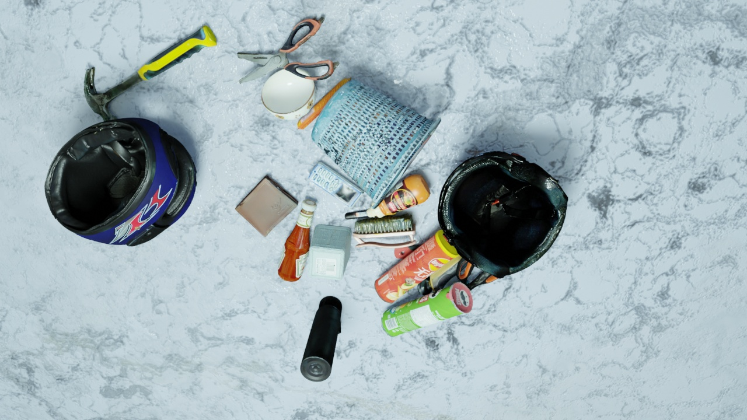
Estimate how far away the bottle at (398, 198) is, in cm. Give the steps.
Edges: (369, 217), (419, 174)
True span across the line of sight ≈ 14.8 cm
Span in the image = √((419 - 369)² + (217 - 174)²) = 66 px
Focal length ≈ 540 px
Distance from the camera = focal length · true span / span in the image = 540 · 14.8 / 66 = 121.1 cm
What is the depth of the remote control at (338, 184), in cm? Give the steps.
Edges: (312, 168), (358, 199)
True span across the line of sight ≈ 12.3 cm
Span in the image = √((358 - 312)² + (199 - 168)²) = 55 px
Distance from the camera = focal length · true span / span in the image = 540 · 12.3 / 55 = 120.8 cm
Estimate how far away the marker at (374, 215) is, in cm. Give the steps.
Edges: (344, 217), (394, 213)
True span across the line of sight ≈ 11.7 cm
Span in the image = √((394 - 344)² + (217 - 213)²) = 50 px
Distance from the camera = focal length · true span / span in the image = 540 · 11.7 / 50 = 126.4 cm
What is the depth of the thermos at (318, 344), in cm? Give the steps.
Edges: (332, 296), (312, 381)
True span across the line of sight ≈ 20.3 cm
Span in the image = √((332 - 312)² + (381 - 296)²) = 87 px
Distance from the camera = focal length · true span / span in the image = 540 · 20.3 / 87 = 126.0 cm
